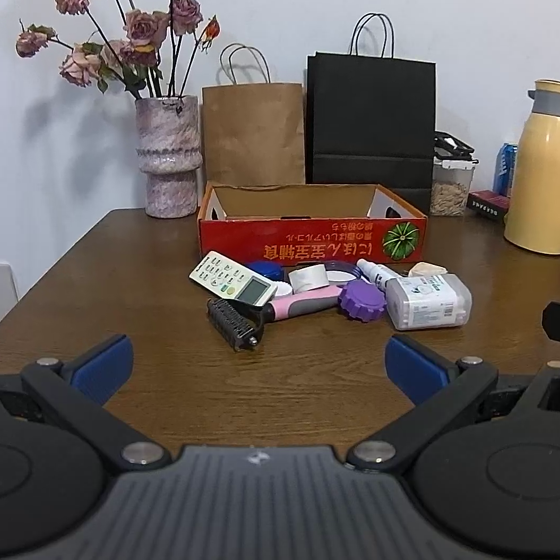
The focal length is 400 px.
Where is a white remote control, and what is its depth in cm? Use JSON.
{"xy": [219, 274], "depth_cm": 49.0}
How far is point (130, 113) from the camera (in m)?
0.823
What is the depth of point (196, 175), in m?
0.825
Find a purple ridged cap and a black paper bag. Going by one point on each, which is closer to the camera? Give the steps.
Purple ridged cap: at (363, 303), depth ≈ 41.5 cm
Black paper bag: at (369, 109), depth ≈ 72.6 cm
Comparison: 41.5 < 72.6
Closer to the camera: purple ridged cap
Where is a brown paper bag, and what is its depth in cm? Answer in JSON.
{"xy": [251, 123], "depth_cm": 77.7}
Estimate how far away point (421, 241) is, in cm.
55.8
